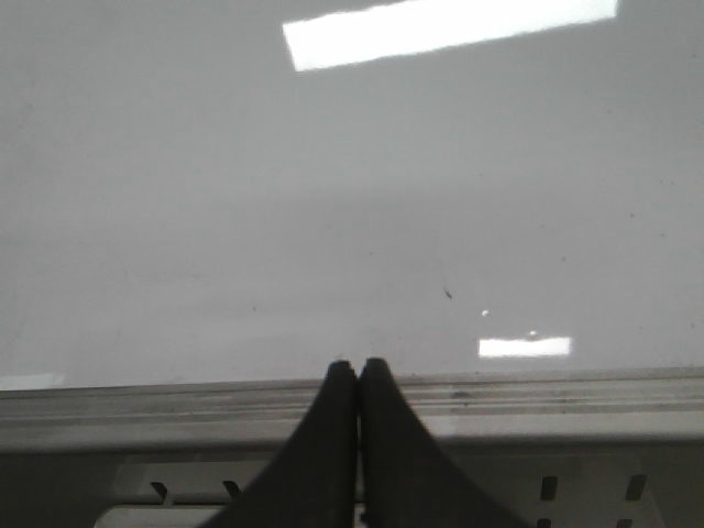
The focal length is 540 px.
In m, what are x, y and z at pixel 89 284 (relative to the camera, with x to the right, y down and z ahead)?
(-0.093, 0.011, 0.189)

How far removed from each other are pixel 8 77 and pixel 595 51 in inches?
7.95

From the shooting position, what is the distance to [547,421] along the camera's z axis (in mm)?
155

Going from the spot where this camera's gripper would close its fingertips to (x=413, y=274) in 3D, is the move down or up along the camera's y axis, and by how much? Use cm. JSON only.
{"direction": "up", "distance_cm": 2.5}

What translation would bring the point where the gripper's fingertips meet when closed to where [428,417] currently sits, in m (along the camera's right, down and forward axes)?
(0.021, 0.017, 0.043)

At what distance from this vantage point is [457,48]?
178 millimetres

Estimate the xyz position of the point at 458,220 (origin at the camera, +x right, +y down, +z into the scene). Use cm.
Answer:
(3.3, -1.0, 17.3)

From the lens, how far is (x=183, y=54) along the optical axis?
18.9 centimetres

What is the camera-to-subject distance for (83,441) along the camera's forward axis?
172 millimetres

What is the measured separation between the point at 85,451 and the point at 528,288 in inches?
5.86

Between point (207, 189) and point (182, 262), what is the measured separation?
0.03 metres

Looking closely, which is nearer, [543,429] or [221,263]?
[543,429]

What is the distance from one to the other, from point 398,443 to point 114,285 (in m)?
0.14

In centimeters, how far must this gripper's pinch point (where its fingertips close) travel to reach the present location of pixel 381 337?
5.7

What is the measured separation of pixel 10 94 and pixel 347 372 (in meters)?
0.17

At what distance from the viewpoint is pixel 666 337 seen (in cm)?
16.4

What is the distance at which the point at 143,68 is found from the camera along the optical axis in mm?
190

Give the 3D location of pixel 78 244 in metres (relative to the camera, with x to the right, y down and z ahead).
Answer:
(-0.097, -0.003, 0.189)

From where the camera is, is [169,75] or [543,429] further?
[169,75]

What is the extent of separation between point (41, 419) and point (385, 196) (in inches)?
5.29

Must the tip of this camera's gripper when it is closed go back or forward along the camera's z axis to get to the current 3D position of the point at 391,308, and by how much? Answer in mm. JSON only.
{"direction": "forward", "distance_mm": 56}

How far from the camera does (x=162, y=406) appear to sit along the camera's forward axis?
17.6 centimetres

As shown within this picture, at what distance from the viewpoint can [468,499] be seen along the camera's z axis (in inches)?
2.56

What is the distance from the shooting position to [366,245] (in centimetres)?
17.6

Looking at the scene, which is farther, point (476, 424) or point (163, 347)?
point (163, 347)
